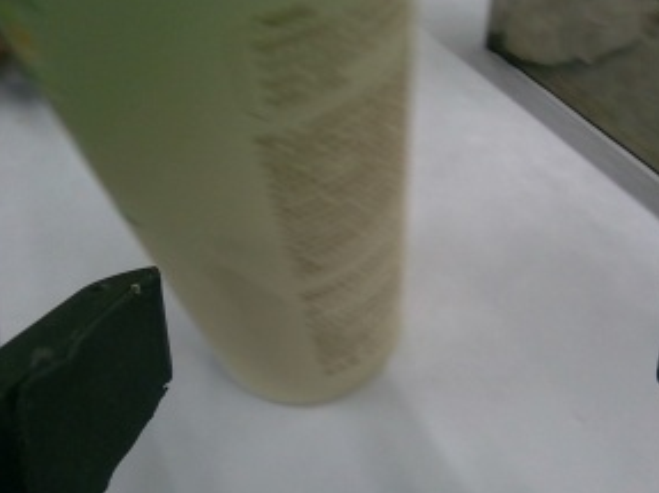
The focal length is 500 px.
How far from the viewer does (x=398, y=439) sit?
17.7 cm

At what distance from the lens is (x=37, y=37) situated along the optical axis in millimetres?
79

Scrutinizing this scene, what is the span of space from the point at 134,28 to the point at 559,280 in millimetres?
192

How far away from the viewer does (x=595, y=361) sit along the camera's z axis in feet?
0.611

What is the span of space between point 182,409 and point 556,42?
25.6 centimetres

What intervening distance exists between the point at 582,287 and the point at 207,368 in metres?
0.160

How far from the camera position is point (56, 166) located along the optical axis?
28.6 cm

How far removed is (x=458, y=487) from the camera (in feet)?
0.543

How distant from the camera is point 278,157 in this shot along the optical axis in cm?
9.3

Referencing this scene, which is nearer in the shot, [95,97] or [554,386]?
[95,97]

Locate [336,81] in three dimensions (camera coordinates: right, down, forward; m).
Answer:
(0.001, -0.028, 0.086)

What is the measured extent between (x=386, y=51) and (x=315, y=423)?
13.9 centimetres

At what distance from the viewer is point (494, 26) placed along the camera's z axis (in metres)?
0.301

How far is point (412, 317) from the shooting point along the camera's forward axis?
0.206 meters

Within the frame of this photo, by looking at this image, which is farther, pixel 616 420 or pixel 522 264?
pixel 522 264

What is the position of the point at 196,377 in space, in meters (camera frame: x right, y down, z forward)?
(-0.052, 0.052, 0.202)

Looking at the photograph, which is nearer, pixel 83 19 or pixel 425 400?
pixel 83 19

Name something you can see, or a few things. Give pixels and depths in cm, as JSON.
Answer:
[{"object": "green bottle", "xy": [262, 175], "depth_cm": 9.5}]
